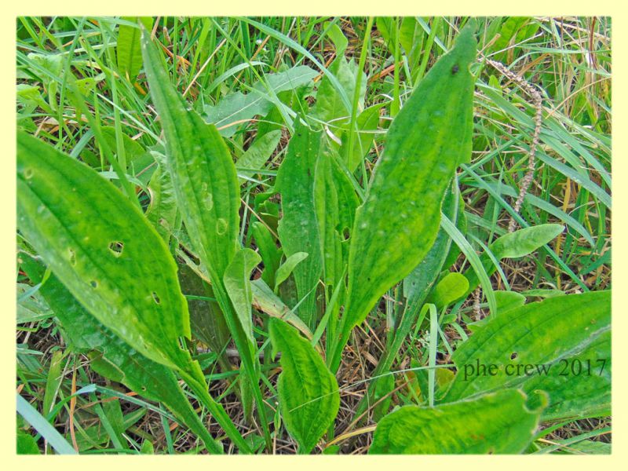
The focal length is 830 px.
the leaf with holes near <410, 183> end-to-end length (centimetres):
18.5
